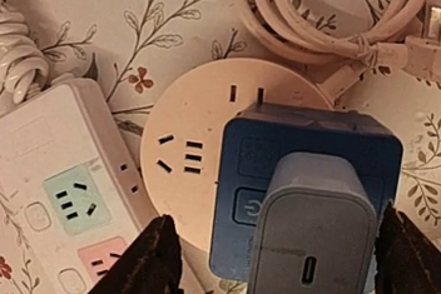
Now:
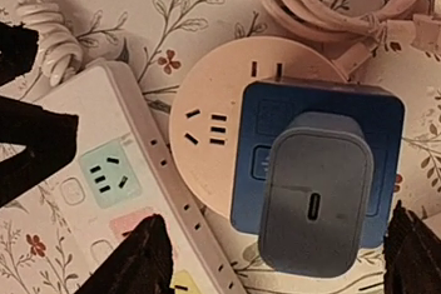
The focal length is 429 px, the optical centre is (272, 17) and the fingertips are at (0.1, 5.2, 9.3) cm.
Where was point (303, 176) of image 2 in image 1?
[297, 239]
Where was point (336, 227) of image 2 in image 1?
[333, 290]
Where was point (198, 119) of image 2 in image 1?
[172, 145]
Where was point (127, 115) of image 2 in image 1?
[95, 139]
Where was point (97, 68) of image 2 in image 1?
[63, 86]
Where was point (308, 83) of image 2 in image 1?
[294, 113]
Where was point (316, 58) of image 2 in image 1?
[300, 83]
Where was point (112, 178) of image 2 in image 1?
[79, 204]
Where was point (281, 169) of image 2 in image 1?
[272, 230]
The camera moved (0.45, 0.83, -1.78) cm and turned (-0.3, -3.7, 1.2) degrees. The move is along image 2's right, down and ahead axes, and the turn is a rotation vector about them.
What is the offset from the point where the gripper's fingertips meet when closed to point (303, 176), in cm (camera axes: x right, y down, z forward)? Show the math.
In image 1: (297, 239)
Lens distortion: too large to triangulate
Estimated depth ≈ 10.6 cm
Right of the camera ≈ 0.8 cm
Down from the camera ≈ 4.1 cm
Offset = (right, down, depth) − fingertips = (0.8, 4.1, 10.6) − (0.1, 5.2, 9.3) = (0.7, -1.1, 1.3) cm
Is that point where the fingertips would close? no
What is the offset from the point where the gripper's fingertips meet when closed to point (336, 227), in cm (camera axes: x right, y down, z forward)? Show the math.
In image 1: (333, 290)
Lens distortion: too large to triangulate
Estimated depth ≈ 10.3 cm
Right of the camera ≈ 1.7 cm
Down from the camera ≈ 5.5 cm
Offset = (right, down, depth) − fingertips = (1.7, 5.5, 10.3) − (0.1, 5.2, 9.3) = (1.6, 0.3, 1.0) cm
Is that point where the fingertips would close? maybe
